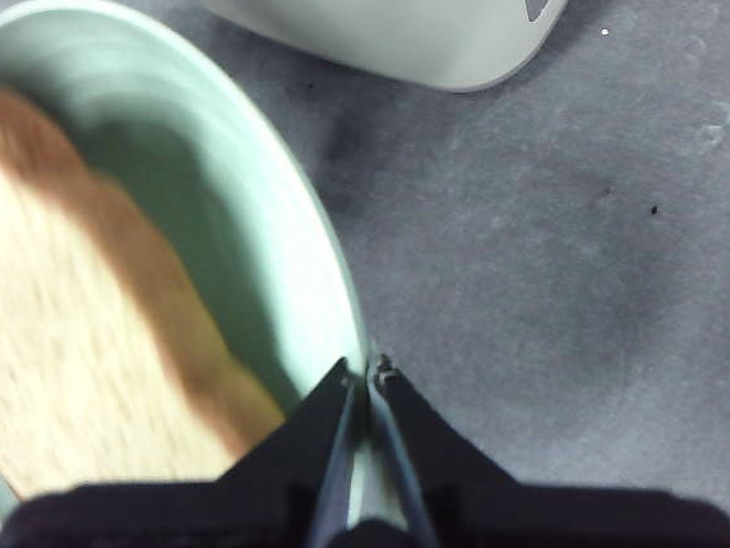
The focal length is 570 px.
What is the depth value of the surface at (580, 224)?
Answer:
0.290 metres.
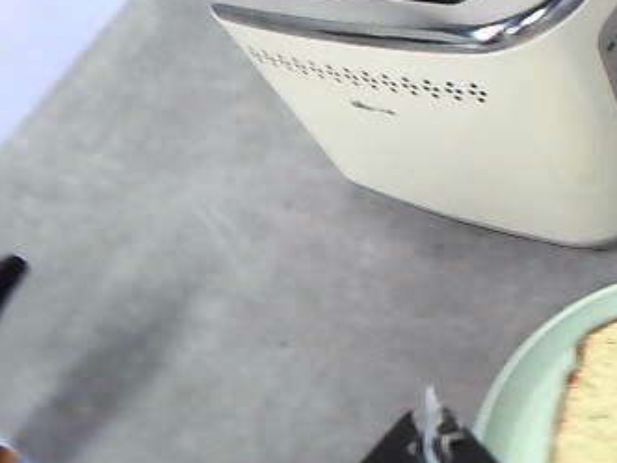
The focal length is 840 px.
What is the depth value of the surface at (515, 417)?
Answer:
0.422 metres.
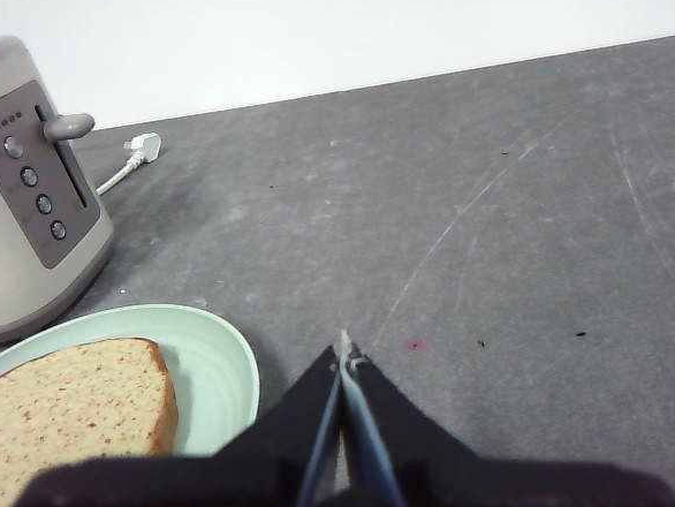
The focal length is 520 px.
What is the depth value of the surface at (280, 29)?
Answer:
0.726 metres.
